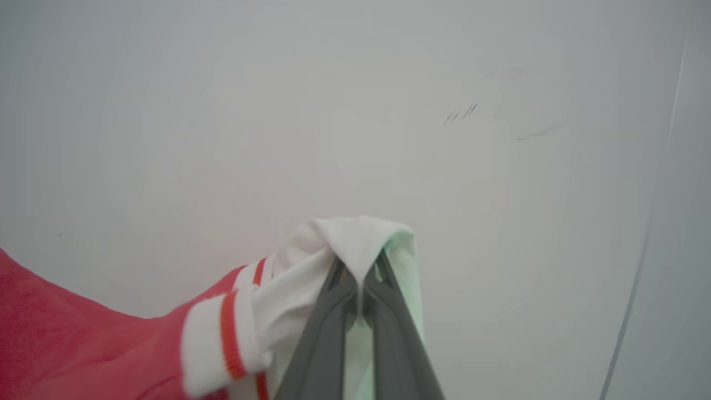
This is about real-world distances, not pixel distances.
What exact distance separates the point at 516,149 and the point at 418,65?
18.3 cm

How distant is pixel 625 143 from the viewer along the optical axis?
1.182 ft

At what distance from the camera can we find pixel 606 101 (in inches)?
14.58

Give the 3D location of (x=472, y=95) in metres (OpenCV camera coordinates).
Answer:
(0.170, -0.147, 0.388)

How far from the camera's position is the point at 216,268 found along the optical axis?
37.4 cm

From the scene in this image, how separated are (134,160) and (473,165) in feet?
1.62

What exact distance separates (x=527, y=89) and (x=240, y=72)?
422 mm

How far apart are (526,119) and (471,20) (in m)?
0.17

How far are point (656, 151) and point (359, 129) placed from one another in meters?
0.41

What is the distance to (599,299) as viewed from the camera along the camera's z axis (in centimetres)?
33.9

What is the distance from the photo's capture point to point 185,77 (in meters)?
0.42

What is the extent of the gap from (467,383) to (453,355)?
37 mm

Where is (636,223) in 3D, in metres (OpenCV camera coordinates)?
(0.376, 0.033, 0.347)

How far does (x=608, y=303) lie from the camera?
13.31 inches

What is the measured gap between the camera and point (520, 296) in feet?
1.13

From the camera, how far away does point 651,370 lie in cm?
33.0

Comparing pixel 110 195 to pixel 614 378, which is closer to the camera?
pixel 614 378

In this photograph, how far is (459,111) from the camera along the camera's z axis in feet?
1.27

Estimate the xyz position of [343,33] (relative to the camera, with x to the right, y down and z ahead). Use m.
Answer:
(-0.015, -0.252, 0.415)
